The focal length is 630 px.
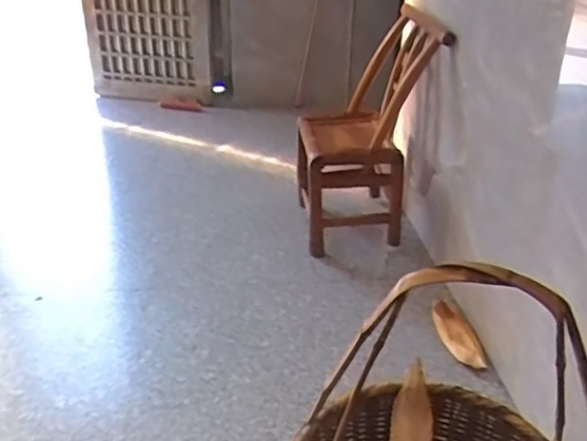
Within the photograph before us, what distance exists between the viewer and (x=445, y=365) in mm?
1356

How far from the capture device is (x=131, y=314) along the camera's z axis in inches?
58.94

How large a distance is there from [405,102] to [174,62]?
47.32 inches

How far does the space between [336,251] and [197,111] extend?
122.7cm

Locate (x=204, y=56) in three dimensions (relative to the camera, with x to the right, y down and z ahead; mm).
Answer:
(-358, -665, 2568)

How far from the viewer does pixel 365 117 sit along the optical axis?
5.788ft

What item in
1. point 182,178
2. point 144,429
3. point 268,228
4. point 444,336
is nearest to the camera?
point 144,429

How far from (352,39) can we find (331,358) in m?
1.526

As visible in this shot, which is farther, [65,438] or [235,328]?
[235,328]

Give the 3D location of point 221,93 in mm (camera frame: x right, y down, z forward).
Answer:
(-305, -543, 2699)

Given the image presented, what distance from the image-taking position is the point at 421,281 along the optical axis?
24.21 inches

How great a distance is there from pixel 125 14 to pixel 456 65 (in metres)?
1.442

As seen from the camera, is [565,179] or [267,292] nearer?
[565,179]

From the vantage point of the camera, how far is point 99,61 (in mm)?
2572

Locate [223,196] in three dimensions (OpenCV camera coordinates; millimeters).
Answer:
(-217, -74, 1979)

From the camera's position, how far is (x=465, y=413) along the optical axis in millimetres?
917

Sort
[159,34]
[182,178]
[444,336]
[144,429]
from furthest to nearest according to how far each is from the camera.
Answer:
[159,34] > [182,178] > [444,336] > [144,429]

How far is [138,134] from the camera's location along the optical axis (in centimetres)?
232.8

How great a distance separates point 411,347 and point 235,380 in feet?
1.290

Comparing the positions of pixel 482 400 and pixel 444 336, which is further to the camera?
pixel 444 336

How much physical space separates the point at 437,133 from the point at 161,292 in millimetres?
847

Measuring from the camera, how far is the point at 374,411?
926 mm

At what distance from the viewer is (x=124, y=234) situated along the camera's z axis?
178.5 cm
